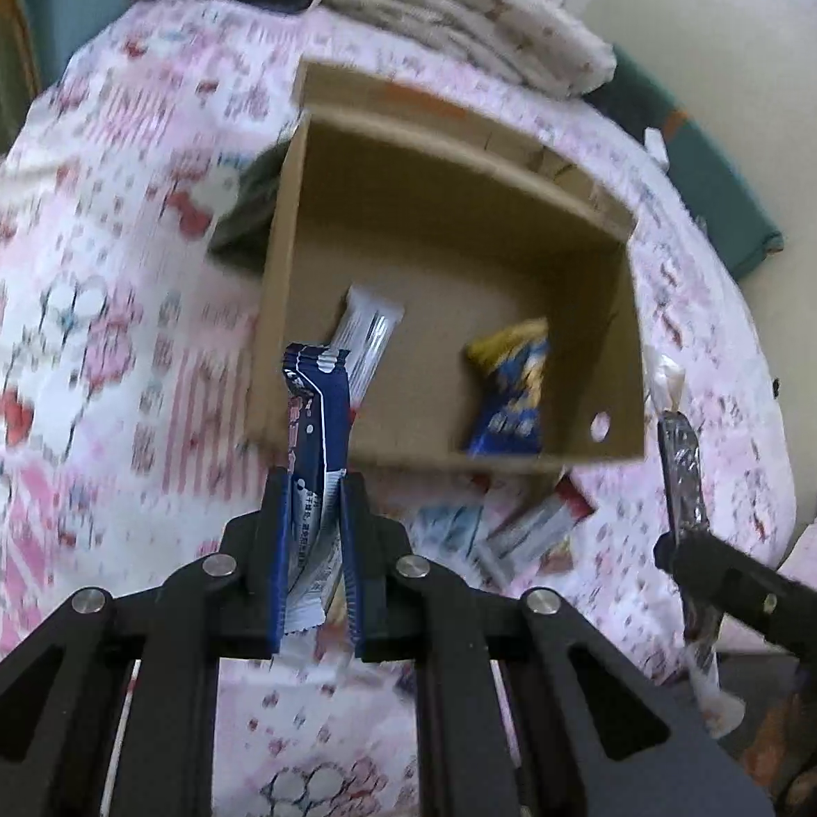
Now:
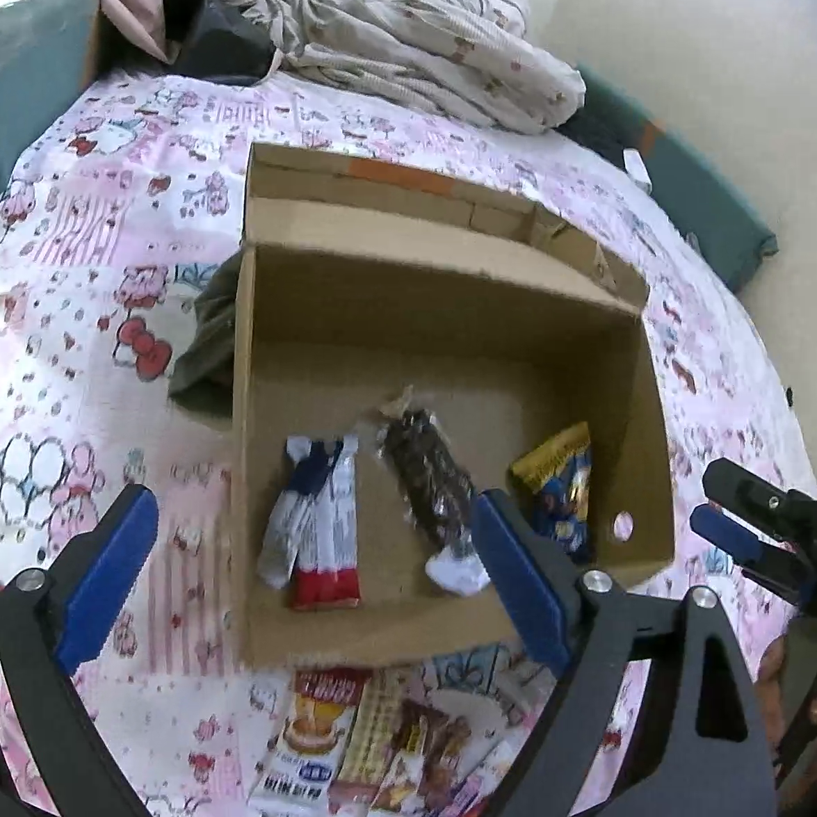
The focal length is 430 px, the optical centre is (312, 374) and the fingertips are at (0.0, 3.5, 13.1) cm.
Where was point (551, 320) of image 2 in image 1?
[546, 231]
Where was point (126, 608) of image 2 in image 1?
[149, 425]
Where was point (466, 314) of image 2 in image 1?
[473, 216]
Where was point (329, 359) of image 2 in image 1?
[352, 237]
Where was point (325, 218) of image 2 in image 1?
[363, 117]
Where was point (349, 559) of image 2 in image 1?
[358, 398]
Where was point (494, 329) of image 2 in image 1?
[497, 229]
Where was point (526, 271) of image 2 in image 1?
[527, 182]
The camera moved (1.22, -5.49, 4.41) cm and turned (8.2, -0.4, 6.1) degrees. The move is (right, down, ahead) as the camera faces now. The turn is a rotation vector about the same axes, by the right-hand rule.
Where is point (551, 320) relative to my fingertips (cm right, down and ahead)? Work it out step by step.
Match in image 1: (546, 231)
Lens distortion: too large to triangulate
Depth ≈ 26.1 cm
Right of the camera ≈ 16.4 cm
Down from the camera ≈ -3.8 cm
From the fingertips = (right, down, depth) - fingertips = (16.4, -3.8, 26.1) - (0.0, 3.5, 13.1) = (16.4, -7.3, 13.0) cm
If I closed now, would that point be between the fingertips? no
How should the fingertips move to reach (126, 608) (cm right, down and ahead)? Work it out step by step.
Match in image 1: (149, 425)
Lens distortion: too large to triangulate
Depth ≈ 20.4 cm
Right of the camera ≈ -10.7 cm
Down from the camera ≈ 13.5 cm
From the fingertips = (right, down, depth) - fingertips = (-10.7, 13.5, 20.4) - (0.0, 3.5, 13.1) = (-10.7, 10.0, 7.3) cm
If I closed now, would that point be between the fingertips? no
